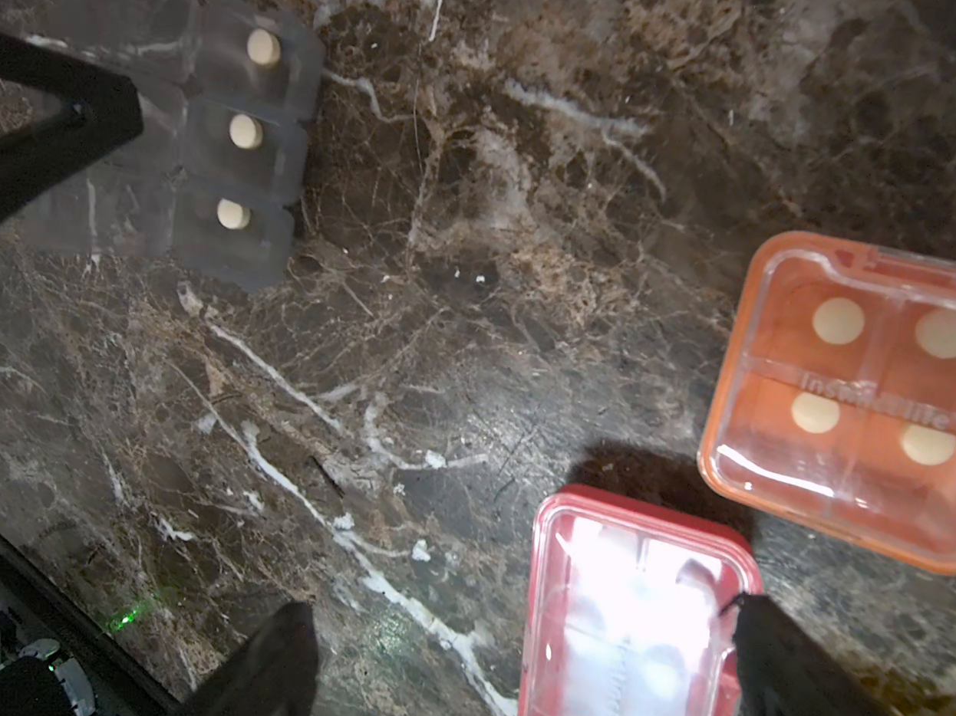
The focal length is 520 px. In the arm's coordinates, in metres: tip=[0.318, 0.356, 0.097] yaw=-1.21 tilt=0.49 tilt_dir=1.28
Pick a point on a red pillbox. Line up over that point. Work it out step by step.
Red pillbox: pixel (637, 641)
Spot straight below the gripper: (626, 454)
Error right in the image ≈ 0.009 m
Error up in the image ≈ -0.050 m
Image right, in the arm's axes = (cos(yaw), sin(yaw)) = (cos(-1.21), sin(-1.21)) = (0.353, -0.936)
Image up, in the arm's axes = (-sin(yaw), cos(yaw)) = (0.936, 0.353)
Move = error right × image right + error up × image up = 0.009 × (0.353, -0.936) + (-0.050) × (0.936, 0.353) = (-0.044, -0.026) m
Target = tip + move = (0.318, 0.356) + (-0.044, -0.026) = (0.274, 0.330) m
Length of the move = √((-0.044)² + (-0.026)²) = 0.051 m
Lined up already (within 0.02 m)? 0.051 ≥ 0.02, so no
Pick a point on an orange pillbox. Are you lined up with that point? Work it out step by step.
Orange pillbox: pixel (901, 402)
Spot straight below the gripper: (626, 454)
Error right in the image ≈ 0.069 m
Error up in the image ≈ 0.028 m
Image right, in the arm's axes = (cos(yaw), sin(yaw)) = (cos(-1.21), sin(-1.21)) = (0.353, -0.936)
Image up, in the arm's axes = (-sin(yaw), cos(yaw)) = (0.936, 0.353)
Move = error right × image right + error up × image up = 0.069 × (0.353, -0.936) + 0.028 × (0.936, 0.353) = (0.051, -0.055) m
Target = tip + move = (0.318, 0.356) + (0.051, -0.055) = (0.369, 0.301) m
Length of the move = √(0.051² + (-0.055)²) = 0.075 m
Lined up (within 0.02 m)? 0.075 ≥ 0.02, so no
